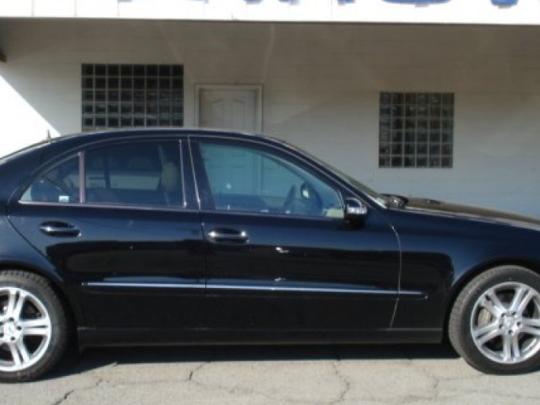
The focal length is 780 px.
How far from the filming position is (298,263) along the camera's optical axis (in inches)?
188

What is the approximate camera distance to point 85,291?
15.3ft

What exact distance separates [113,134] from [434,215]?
2.12m

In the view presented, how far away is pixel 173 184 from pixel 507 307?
88.6 inches

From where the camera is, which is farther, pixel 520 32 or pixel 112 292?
pixel 520 32

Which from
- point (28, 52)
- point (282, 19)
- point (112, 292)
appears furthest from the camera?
point (28, 52)

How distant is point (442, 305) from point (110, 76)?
8.02 meters

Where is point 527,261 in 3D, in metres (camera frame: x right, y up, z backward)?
(1.64, -0.37, -5.04)

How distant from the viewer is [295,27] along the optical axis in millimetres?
11666

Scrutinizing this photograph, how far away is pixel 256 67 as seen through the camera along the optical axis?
1176 centimetres

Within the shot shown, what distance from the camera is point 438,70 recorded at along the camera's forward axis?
12044 mm

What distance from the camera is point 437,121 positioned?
12164 millimetres

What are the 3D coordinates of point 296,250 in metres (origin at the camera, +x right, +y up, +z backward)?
(0.16, -0.29, -4.77)

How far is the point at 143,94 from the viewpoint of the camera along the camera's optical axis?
11.8m

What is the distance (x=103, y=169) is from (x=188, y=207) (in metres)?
0.59

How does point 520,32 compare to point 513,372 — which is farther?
point 520,32

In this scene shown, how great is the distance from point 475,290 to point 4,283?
2.89 meters

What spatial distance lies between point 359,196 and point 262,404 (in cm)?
142

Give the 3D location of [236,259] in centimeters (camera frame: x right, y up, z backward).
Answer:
(-20, -35, -473)

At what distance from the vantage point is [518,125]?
40.1 ft

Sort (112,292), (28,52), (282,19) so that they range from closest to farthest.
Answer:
(112,292) < (282,19) < (28,52)

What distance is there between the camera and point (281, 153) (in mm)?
4991

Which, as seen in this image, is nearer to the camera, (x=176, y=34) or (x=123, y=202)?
(x=123, y=202)
